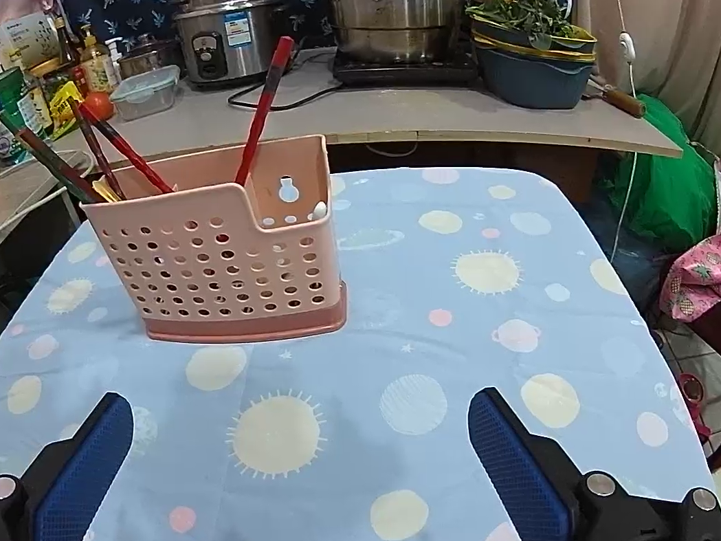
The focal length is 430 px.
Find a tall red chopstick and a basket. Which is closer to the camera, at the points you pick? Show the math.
Tall red chopstick: pixel (261, 113), depth ≈ 26.8 cm
Basket: pixel (223, 265), depth ≈ 30.7 cm
Comparison: 26.8 < 30.7
Closer: tall red chopstick
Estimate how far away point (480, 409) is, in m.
0.10
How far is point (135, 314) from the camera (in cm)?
40.4
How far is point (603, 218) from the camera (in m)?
0.75
